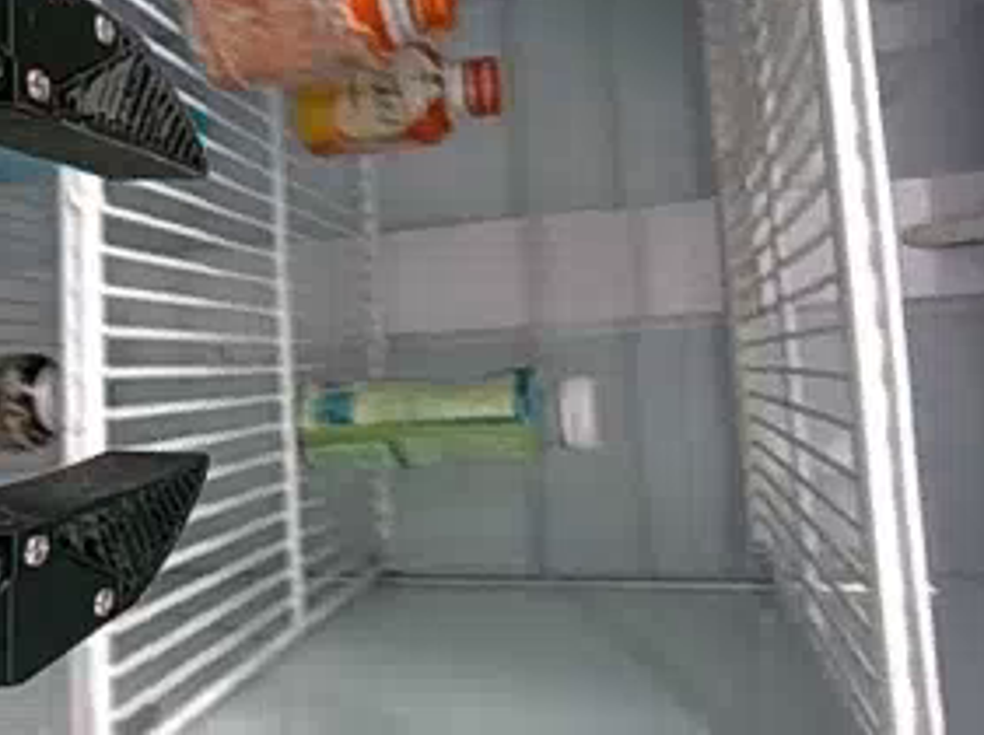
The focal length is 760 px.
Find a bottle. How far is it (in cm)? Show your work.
Position in the image: (376, 113)
Endpoints: (297, 112), (498, 84)
Span in the image = √((498 − 297)² + (112 − 84)²) = 203 px
True span ≈ 12.9 cm
Depth = focal length × true span / span in the image = 760 × 12.9 / 203 = 48.3 cm
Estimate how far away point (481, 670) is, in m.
0.397
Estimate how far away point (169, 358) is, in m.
0.681
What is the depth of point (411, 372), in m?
0.624
